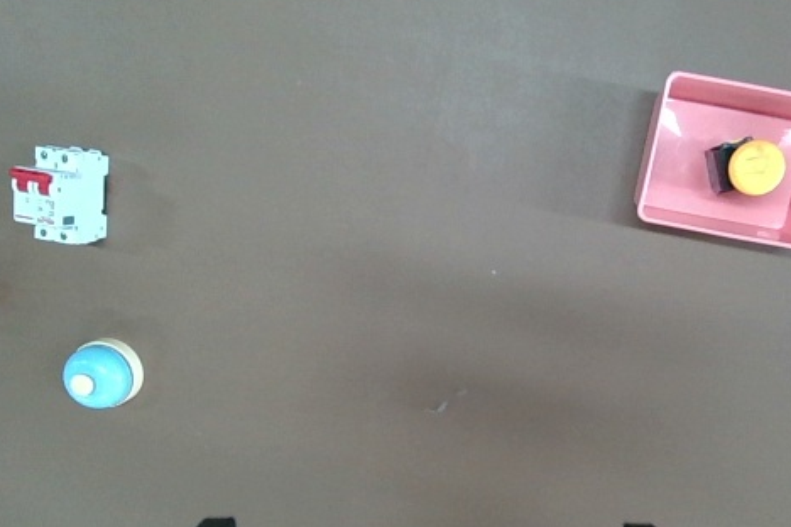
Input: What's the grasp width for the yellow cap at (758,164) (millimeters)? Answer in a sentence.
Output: For the yellow cap at (758,164), the width is 40 mm.
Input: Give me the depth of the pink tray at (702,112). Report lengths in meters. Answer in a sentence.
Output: The pink tray at (702,112) has a depth from the camera of 0.536 m.
